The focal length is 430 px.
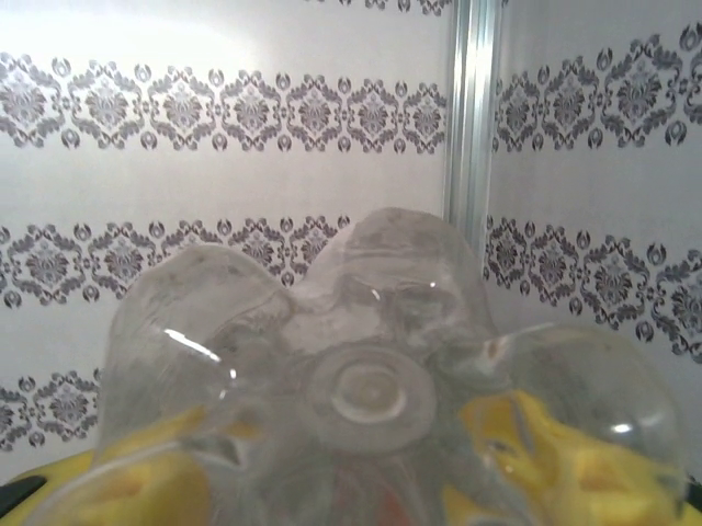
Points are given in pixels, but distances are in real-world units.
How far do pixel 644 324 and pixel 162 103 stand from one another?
41.9 cm

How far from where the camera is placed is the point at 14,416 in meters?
0.385

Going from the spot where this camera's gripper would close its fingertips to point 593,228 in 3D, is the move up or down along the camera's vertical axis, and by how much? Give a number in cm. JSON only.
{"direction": "up", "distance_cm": 6.6}

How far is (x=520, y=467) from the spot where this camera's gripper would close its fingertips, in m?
0.036

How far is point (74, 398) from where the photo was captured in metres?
0.398

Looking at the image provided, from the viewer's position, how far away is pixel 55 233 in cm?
36.6

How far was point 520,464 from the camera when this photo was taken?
71mm

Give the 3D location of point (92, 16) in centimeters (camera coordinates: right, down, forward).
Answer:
(-20.8, -20.2, 34.3)

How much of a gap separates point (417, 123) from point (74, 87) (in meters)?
0.312

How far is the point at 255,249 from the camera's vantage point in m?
0.425

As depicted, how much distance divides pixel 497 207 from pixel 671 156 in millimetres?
174

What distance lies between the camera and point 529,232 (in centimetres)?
40.0

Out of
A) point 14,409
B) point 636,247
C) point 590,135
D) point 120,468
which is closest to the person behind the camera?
point 120,468

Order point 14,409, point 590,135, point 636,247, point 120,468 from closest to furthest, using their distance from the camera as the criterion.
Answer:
point 120,468
point 636,247
point 590,135
point 14,409

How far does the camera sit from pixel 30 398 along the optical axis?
0.386 m

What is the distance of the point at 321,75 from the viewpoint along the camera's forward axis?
409 mm

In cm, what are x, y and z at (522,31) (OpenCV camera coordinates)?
(15.5, -21.4, 38.7)

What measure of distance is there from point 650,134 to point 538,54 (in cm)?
13.5

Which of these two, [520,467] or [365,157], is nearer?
[520,467]

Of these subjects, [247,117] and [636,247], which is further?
[247,117]

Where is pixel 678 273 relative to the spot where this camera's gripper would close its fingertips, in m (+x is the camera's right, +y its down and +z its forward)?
(0.211, -0.032, 0.182)

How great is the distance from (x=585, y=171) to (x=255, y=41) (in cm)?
30.3

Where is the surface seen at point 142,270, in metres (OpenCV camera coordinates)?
(-0.192, 0.002, 0.394)

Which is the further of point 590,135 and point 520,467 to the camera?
point 590,135

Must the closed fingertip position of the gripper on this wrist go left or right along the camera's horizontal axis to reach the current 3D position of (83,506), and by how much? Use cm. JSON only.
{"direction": "left", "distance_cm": 3.6}

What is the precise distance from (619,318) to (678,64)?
173 millimetres

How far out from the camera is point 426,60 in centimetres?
43.7
